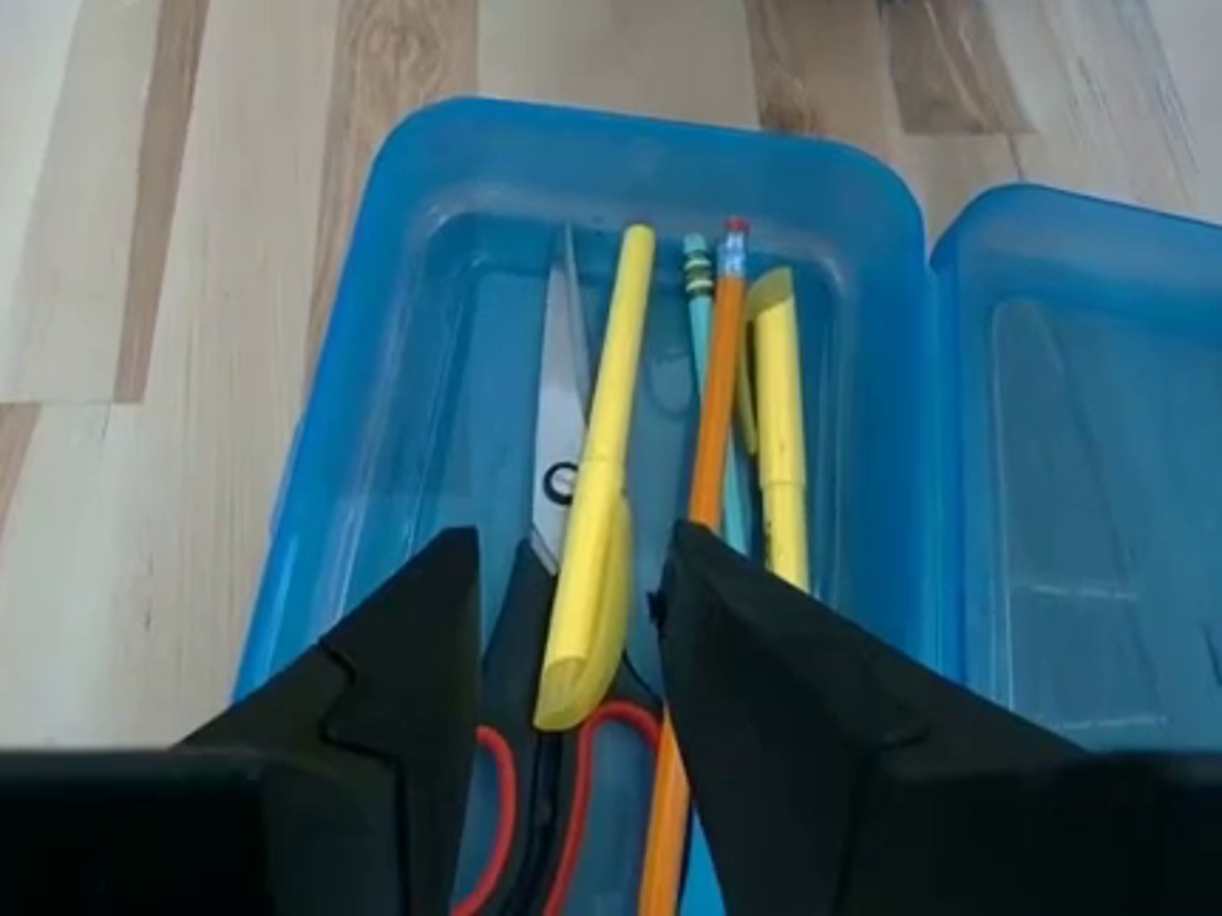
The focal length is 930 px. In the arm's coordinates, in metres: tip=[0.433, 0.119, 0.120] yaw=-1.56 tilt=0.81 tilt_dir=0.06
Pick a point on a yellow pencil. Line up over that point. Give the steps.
Yellow pencil: pixel (593, 477)
Going straight down, the gripper lands at: (558, 700)
Gap right in the image ≈ 0.011 m
Gap up in the image ≈ 0.052 m
Image right, in the arm's axes = (cos(yaw), sin(yaw)) = (cos(-1.56), sin(-1.56)) = (0.011, -1.000)
Image up, in the arm's axes = (-sin(yaw), cos(yaw)) = (1.000, 0.011)
Move = gap right × image right + gap up × image up = 0.011 × (0.011, -1.000) + 0.052 × (1.000, 0.011) = (0.052, -0.010) m
New position = tip + move = (0.433, 0.119) + (0.052, -0.010) = (0.485, 0.109) m
Length of the move = √(0.052² + (-0.010)²) = 0.053 m
Lined up already (within 0.02 m)? 0.053 ≥ 0.02, so no
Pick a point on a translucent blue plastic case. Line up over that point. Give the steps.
Translucent blue plastic case: pixel (389, 265)
Going straight down, the gripper lands at: (558, 700)
Gap right in the image ≈ -0.041 m
Gap up in the image ≈ 0.113 m
Image right, in the arm's axes = (cos(yaw), sin(yaw)) = (cos(-1.56), sin(-1.56)) = (0.011, -1.000)
Image up, in the arm's axes = (-sin(yaw), cos(yaw)) = (1.000, 0.011)
Move = gap right × image right + gap up × image up = -0.041 × (0.011, -1.000) + 0.113 × (1.000, 0.011) = (0.113, 0.042) m
New position = tip + move = (0.433, 0.119) + (0.113, 0.042) = (0.546, 0.161) m
Length of the move = √(0.113² + 0.042²) = 0.121 m
Lined up already (within 0.02 m)? 0.121 ≥ 0.02, so no
